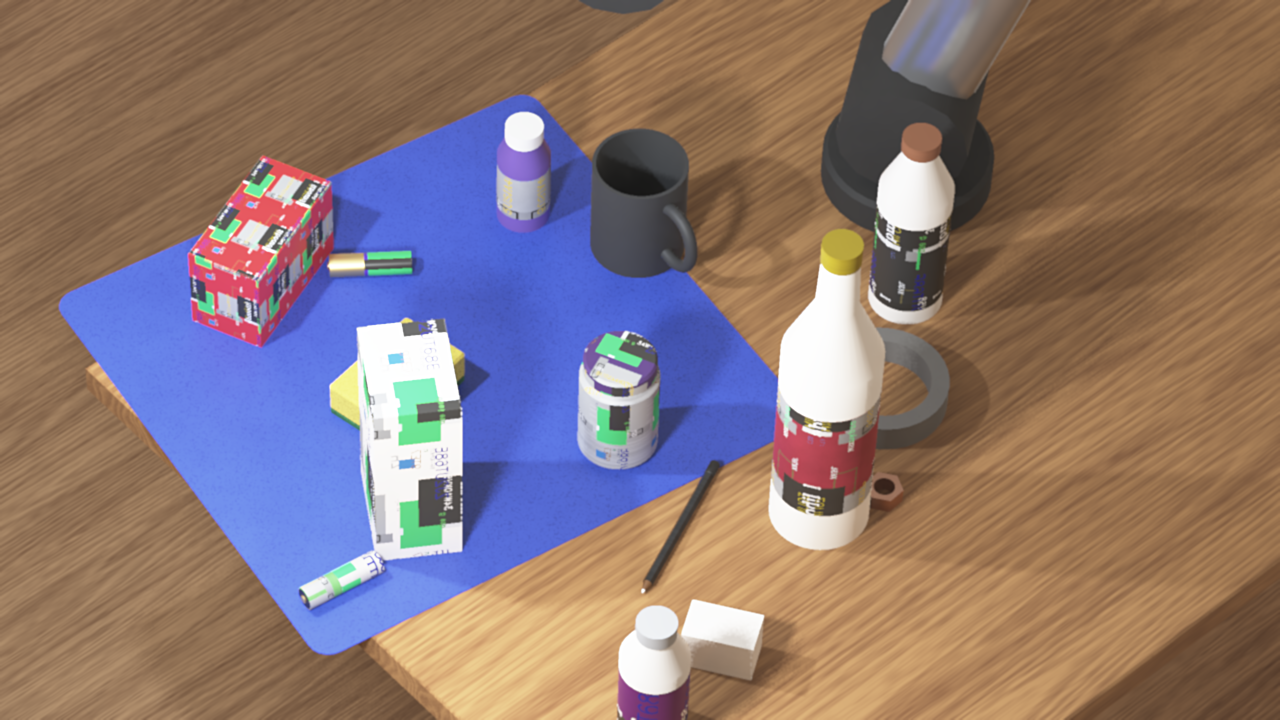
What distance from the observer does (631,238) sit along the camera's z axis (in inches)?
145.59

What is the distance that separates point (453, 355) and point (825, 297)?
37.4cm

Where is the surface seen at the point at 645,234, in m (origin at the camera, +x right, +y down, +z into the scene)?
(0.004, -0.098, 3.694)

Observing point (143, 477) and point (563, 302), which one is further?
point (143, 477)

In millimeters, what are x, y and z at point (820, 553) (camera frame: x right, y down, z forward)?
(136, 146, 3558)

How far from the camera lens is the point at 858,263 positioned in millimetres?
3358

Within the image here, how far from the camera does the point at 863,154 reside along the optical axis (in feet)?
12.20

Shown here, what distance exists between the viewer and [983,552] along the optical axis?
11.690 feet

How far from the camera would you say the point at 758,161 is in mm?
3821

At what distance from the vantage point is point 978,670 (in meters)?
3.49

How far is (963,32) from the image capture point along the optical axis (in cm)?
361.9

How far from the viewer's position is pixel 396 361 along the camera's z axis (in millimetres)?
3448

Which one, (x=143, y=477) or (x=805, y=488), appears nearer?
(x=805, y=488)

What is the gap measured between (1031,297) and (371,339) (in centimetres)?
57.5

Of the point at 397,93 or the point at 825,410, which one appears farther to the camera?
the point at 397,93

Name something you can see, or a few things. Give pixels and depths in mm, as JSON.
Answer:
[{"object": "jar", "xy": [619, 400], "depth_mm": 3540}, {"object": "mug", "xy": [641, 205], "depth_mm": 3669}]

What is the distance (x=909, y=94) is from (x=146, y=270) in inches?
24.27

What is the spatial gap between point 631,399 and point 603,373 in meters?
0.03
